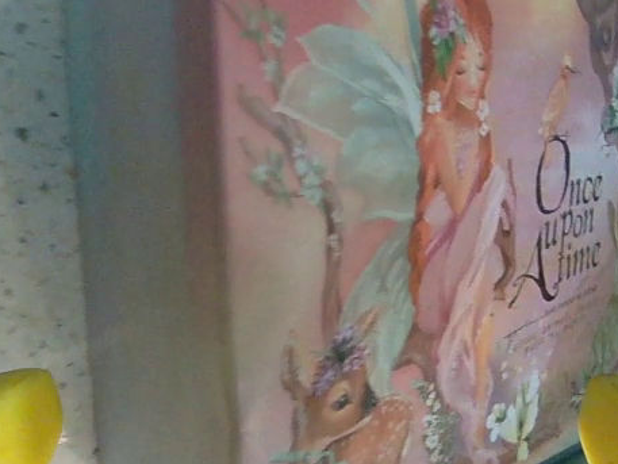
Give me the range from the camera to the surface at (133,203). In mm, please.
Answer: 125 mm
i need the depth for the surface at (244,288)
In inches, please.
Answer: 3.9 in
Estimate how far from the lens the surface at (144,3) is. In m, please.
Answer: 0.106 m
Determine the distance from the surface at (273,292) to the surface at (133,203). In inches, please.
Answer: 1.8 in
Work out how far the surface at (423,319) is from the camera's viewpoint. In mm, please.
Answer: 140 mm
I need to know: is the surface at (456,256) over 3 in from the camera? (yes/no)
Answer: yes
